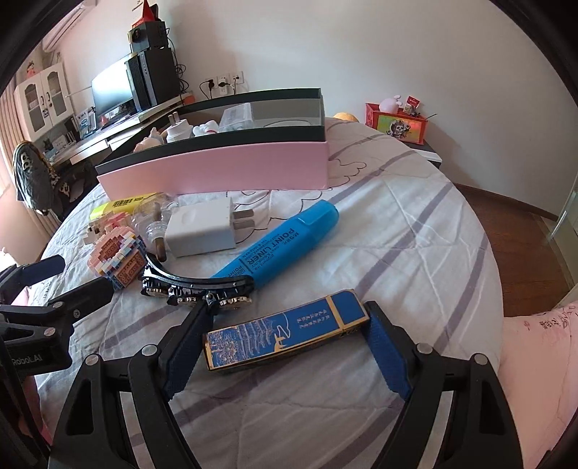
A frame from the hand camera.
<question>Find which of pixel (232,352) and pixel (104,179) lies farther from the camera.</question>
<answer>pixel (104,179)</answer>
<question>How far off is pixel (466,232) from whoever took this picture?</question>
<answer>138 millimetres</answer>
<question>Using depth, how far is pixel (367,365) from pixel (232,352)?</question>
<answer>63 millimetres</answer>
<question>nearer the camera? pixel (296,162) or pixel (449,278)</question>
<answer>pixel (449,278)</answer>
<question>Tell me the distance between the camera and pixel (367,365).</question>
<answer>90 millimetres</answer>
<question>Measure how far pixel (104,179) and pixel (444,279) are from each other.</question>
<answer>357 millimetres</answer>
<question>Find the depth of pixel (444,279).</question>
<answer>113 millimetres</answer>
